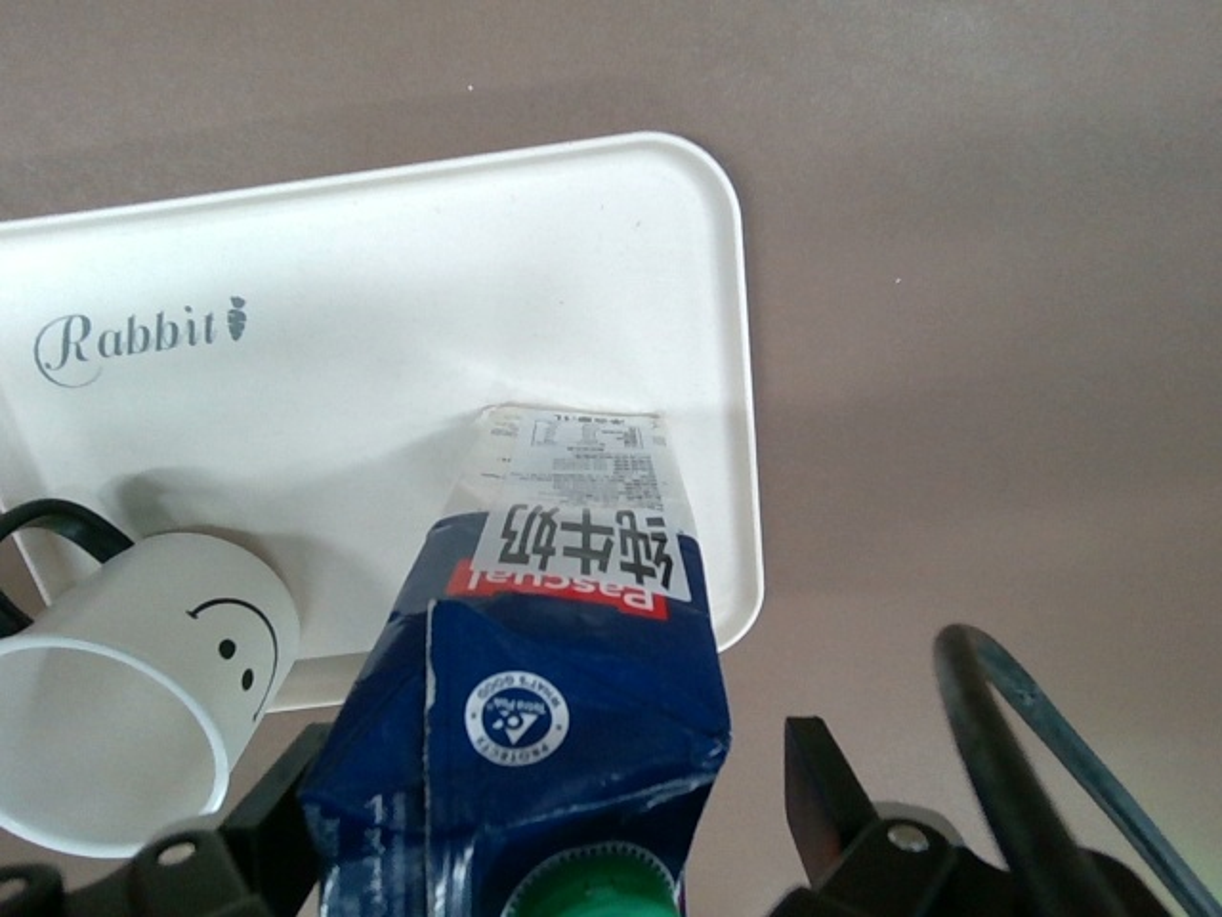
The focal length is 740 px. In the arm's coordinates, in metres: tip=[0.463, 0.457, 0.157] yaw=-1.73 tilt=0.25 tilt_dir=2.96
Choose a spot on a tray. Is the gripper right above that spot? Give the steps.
Tray: pixel (260, 367)
Going straight down, the gripper lands at: (587, 471)
Offset right in the picture: about -0.127 m
Offset up in the picture: about 0.046 m
Picture right, in the arm's axes = (cos(yaw), sin(yaw)) = (cos(-1.73), sin(-1.73)) = (-0.159, -0.987)
Picture up, in the arm's axes = (-sin(yaw), cos(yaw)) = (0.987, -0.159)
Move = offset right * picture right + offset up * picture up = -0.127 * (-0.159, -0.987) + 0.046 * (0.987, -0.159) = (0.066, 0.118) m
Goal = tip + move = (0.463, 0.457) + (0.066, 0.118) = (0.529, 0.575) m
Distance to move = sqrt(0.066^2 + 0.118^2) = 0.135 m
Lined up (within 0.02 m)? 0.135 >= 0.02, so no
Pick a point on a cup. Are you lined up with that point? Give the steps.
Cup: pixel (138, 654)
Going straight down, the gripper lands at: (587, 471)
Offset right in the picture: about -0.145 m
Offset up in the picture: about -0.027 m
Picture right, in the arm's axes = (cos(yaw), sin(yaw)) = (cos(-1.73), sin(-1.73)) = (-0.159, -0.987)
Picture up, in the arm's axes = (-sin(yaw), cos(yaw)) = (0.987, -0.159)
Move = offset right * picture right + offset up * picture up = -0.145 * (-0.159, -0.987) + (-0.027) * (0.987, -0.159) = (-0.004, 0.147) m
Goal = tip + move = (0.463, 0.457) + (-0.004, 0.147) = (0.459, 0.604) m
Distance to move = sqrt((-0.004)^2 + 0.147^2) = 0.147 m
Lined up (within 0.02 m)? 0.147 >= 0.02, so no
